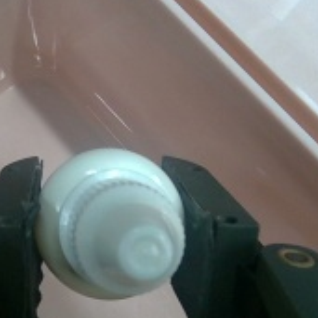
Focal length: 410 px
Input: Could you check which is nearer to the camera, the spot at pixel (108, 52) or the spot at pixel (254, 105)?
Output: The spot at pixel (254, 105).
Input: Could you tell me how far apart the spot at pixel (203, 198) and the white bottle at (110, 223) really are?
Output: ~0.9 in.
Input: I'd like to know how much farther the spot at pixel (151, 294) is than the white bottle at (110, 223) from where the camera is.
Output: ~5.6 in.
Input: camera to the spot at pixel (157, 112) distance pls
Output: ~7.2 in.
